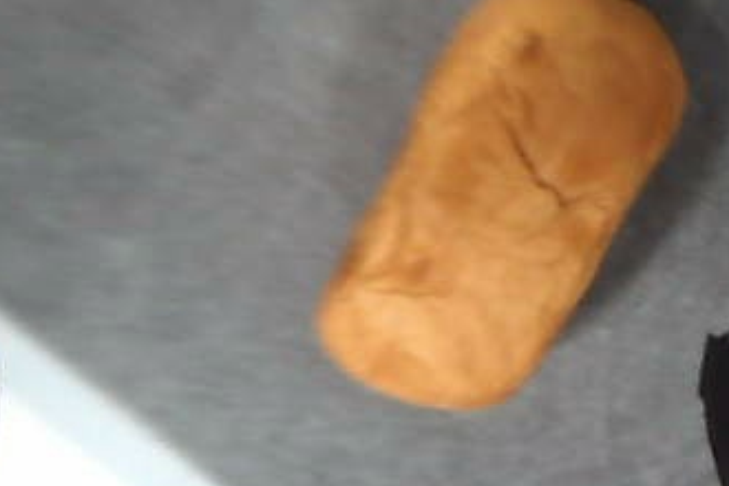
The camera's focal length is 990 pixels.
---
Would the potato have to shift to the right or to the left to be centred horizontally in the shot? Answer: left
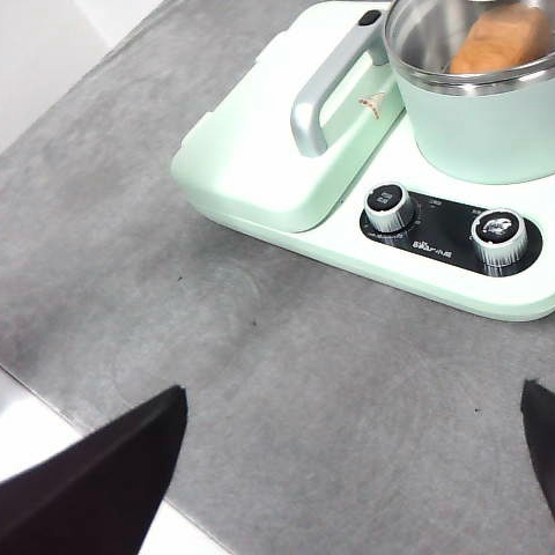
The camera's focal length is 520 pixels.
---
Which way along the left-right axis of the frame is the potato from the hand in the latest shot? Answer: right
